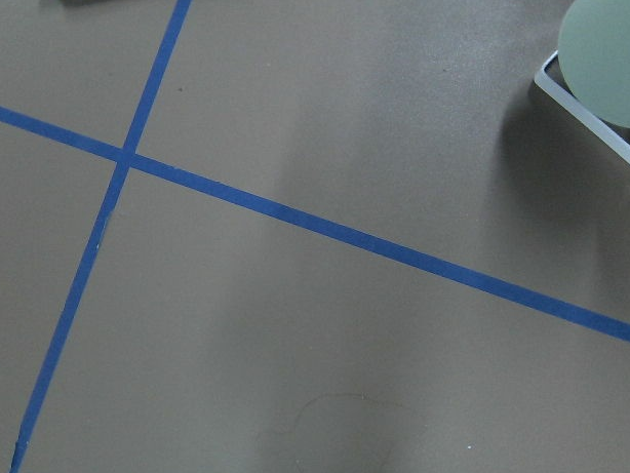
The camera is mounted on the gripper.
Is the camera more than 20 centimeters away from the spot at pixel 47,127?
Yes

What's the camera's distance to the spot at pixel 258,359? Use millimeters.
In this image, the depth of the spot at pixel 258,359 is roughly 307 millimeters.

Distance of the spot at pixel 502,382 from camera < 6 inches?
No

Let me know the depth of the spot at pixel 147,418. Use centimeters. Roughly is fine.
From where the picture was taken, the spot at pixel 147,418 is about 31 centimeters away.

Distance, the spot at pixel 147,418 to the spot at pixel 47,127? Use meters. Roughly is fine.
In the real scene, the spot at pixel 147,418 and the spot at pixel 47,127 are separated by 0.21 meters, point to point.

